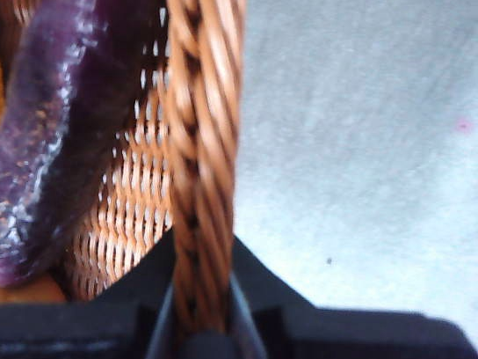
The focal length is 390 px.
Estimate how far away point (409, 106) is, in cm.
27.6
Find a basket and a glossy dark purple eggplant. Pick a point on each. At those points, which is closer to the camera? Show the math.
Basket: pixel (180, 135), depth ~ 8.8 cm
Glossy dark purple eggplant: pixel (75, 79), depth ~ 13.5 cm
Compare the depths: 8.8 < 13.5
Answer: basket
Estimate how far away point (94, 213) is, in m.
0.184
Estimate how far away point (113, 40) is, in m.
0.134
